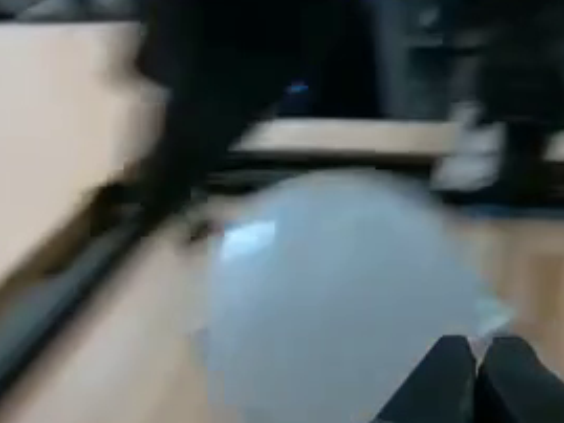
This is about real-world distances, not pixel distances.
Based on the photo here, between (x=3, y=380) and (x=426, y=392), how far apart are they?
20.95 inches

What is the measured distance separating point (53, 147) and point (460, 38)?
6.001 ft

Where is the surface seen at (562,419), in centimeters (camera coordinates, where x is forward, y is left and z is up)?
(6.8, -3.0, -2.3)

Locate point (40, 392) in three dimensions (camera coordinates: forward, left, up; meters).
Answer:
(0.553, 0.180, -0.139)

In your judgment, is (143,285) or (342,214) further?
(143,285)

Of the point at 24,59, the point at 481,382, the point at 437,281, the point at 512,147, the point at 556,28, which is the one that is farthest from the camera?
the point at 24,59

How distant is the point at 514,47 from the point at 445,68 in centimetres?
187.8

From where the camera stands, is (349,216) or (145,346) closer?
(349,216)

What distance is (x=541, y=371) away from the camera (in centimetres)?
8.3

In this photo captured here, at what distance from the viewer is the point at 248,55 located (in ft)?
0.66

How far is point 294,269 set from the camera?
137mm

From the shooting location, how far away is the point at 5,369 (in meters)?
0.55

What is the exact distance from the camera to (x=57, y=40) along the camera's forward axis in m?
1.40

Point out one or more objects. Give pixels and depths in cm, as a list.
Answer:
- pale bulb (336, 321): 13.1 cm

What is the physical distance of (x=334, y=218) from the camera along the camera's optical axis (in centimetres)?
13.8

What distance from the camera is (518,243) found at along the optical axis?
0.59m

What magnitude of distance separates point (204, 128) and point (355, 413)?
10.8cm

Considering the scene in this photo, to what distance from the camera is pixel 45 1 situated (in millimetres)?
2847
